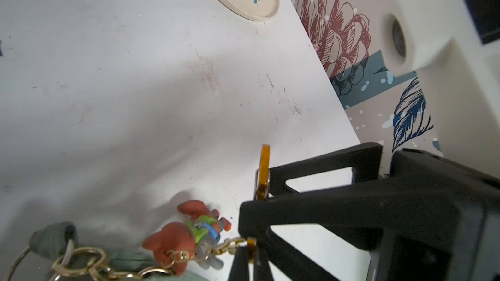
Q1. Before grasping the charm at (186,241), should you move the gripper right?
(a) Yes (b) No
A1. (b)

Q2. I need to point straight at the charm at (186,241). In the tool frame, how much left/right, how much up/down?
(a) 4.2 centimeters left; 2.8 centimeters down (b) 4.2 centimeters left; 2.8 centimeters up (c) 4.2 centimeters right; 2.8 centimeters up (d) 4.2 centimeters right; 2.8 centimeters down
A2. (a)

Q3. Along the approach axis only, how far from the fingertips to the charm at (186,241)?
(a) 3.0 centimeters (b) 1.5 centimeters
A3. (a)

